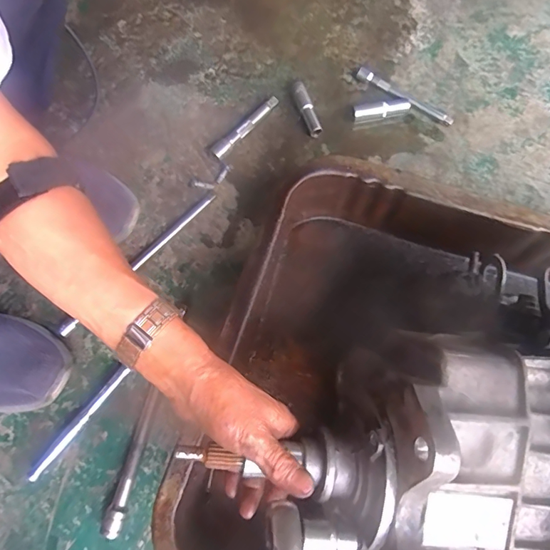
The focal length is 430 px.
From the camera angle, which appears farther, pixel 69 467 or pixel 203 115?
pixel 203 115

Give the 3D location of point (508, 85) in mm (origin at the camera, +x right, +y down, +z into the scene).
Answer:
(339, -276, 619)

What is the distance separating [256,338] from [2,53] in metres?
0.355

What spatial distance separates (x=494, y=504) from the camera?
0.930 ft

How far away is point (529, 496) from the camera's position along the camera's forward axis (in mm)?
286

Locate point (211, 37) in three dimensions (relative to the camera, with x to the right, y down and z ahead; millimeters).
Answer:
(-95, -359, 643)

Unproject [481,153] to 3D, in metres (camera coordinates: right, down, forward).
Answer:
(0.283, -0.167, 0.583)

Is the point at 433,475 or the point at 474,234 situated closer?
the point at 433,475

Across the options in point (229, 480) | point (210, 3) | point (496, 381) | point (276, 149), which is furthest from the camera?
point (210, 3)

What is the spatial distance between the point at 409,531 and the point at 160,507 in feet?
0.682

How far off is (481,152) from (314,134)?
231 mm

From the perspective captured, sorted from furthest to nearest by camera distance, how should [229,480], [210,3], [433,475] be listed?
[210,3] → [229,480] → [433,475]

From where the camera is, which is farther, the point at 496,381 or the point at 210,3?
the point at 210,3

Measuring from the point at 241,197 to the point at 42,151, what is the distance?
0.285 m

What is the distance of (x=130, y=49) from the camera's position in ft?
2.078

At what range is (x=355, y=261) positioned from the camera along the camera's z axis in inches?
20.38

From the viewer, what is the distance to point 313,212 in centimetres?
53.1

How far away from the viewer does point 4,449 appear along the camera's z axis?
0.475m

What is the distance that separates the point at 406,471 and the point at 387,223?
316 mm

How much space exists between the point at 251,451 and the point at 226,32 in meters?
0.605

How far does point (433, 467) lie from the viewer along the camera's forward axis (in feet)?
0.807

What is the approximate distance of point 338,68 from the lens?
2.087 ft

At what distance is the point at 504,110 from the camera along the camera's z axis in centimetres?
60.7
